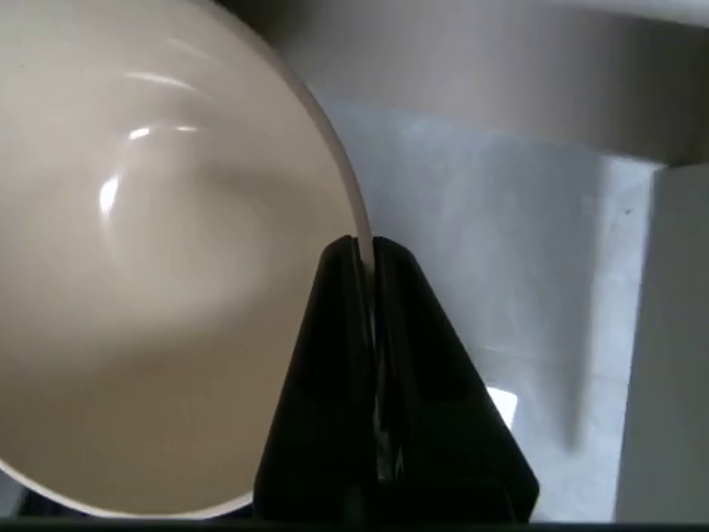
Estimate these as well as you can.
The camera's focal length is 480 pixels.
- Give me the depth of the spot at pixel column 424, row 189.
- 596 millimeters
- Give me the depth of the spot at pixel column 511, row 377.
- 625 millimeters
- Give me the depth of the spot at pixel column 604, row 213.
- 584 millimeters
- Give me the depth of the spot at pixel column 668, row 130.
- 439 millimeters
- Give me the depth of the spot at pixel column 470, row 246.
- 602 millimeters
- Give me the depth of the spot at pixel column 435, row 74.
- 442 millimeters
